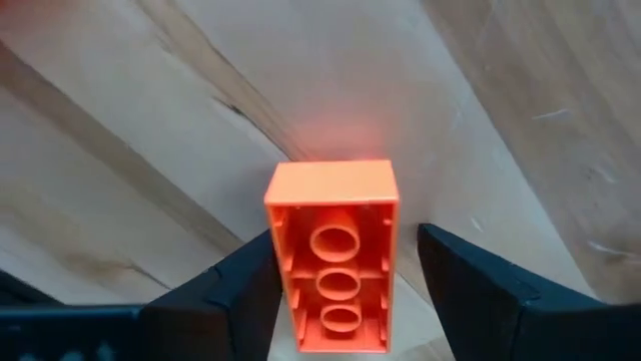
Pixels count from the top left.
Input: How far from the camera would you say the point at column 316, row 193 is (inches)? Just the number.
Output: 3.1
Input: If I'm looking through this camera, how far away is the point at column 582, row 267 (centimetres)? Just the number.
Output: 10.9
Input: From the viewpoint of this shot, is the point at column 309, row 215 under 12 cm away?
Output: yes
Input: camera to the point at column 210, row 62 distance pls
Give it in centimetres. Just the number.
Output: 8.2
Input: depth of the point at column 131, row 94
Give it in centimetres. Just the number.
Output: 8.7
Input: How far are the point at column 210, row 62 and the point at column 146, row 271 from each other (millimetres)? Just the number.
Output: 87
